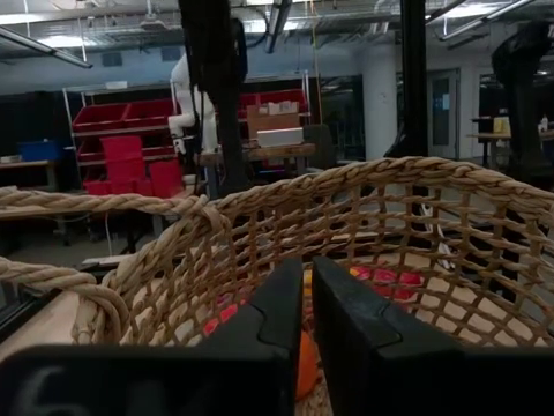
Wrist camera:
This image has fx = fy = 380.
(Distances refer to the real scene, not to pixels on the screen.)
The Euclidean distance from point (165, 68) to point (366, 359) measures 518.5 centimeters.
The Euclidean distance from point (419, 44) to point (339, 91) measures 448.0 centimeters.
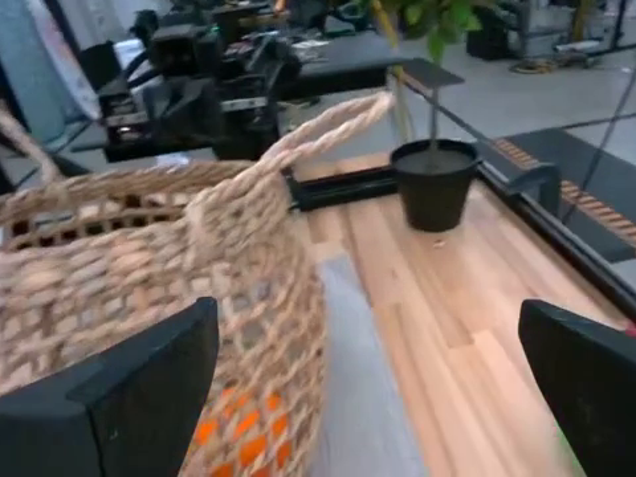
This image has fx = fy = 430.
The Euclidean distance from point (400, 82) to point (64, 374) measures 111.6 centimeters.
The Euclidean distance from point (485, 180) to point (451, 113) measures 309.8 centimeters.
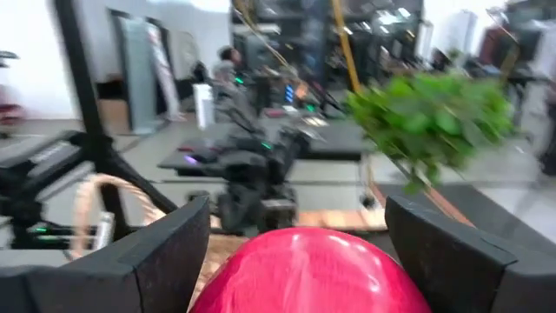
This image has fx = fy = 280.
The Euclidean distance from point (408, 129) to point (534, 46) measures 490.3 centimeters.
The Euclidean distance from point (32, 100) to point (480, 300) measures 550.0 centimeters.
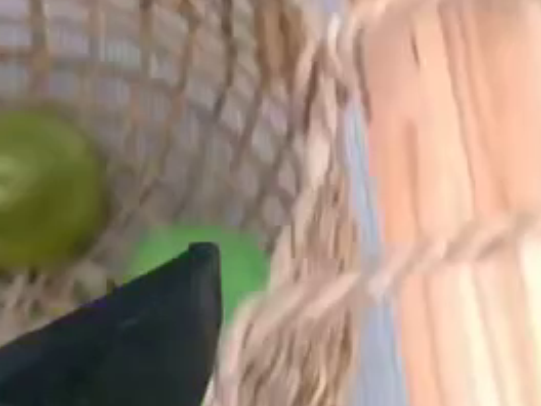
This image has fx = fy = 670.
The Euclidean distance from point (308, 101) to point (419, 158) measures 23.6 centimeters.
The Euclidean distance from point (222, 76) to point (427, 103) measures 14.4 centimeters.
